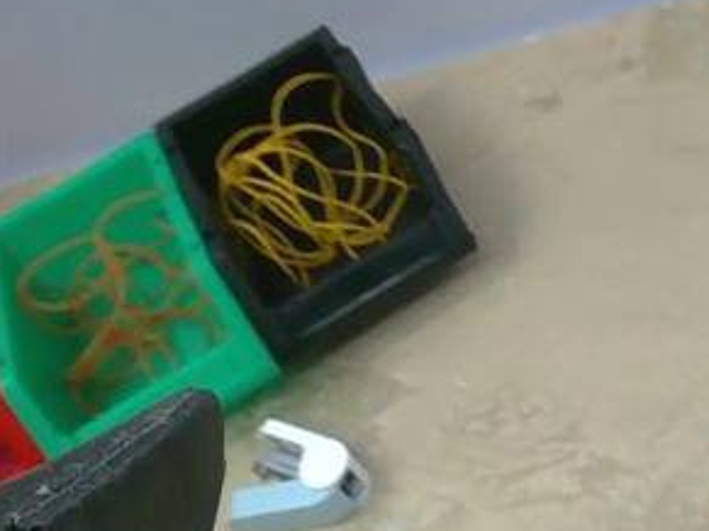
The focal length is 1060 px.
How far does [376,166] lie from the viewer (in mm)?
653

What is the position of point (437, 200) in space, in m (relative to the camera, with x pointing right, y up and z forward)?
(0.045, 0.033, 0.552)

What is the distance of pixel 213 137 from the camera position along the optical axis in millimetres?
661

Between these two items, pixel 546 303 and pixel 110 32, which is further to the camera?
pixel 110 32

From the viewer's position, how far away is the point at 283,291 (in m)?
0.60

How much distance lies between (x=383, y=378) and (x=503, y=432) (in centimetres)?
8.2

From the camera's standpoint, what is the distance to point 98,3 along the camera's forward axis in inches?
28.88

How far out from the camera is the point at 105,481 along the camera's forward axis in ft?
0.38

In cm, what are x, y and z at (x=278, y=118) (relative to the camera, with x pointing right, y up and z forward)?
(-4.2, 8.8, 65.9)

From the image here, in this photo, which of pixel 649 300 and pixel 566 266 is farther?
pixel 566 266

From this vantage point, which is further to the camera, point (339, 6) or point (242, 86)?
point (339, 6)

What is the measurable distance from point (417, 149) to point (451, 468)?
16.6 centimetres

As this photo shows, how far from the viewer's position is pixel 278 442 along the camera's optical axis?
1.756 feet

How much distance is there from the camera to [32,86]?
31.27 inches

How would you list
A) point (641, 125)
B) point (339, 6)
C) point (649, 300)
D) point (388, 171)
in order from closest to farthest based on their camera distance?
1. point (649, 300)
2. point (641, 125)
3. point (388, 171)
4. point (339, 6)

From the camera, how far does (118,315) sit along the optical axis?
2.184 feet

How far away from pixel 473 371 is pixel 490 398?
0.02 m

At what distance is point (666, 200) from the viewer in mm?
554

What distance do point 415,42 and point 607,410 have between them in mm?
334

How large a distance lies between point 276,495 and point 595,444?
0.15 meters

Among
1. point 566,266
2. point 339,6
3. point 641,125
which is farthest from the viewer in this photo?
point 339,6

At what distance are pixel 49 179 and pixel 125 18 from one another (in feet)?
0.51

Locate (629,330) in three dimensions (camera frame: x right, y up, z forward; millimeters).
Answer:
(137, -32, 511)
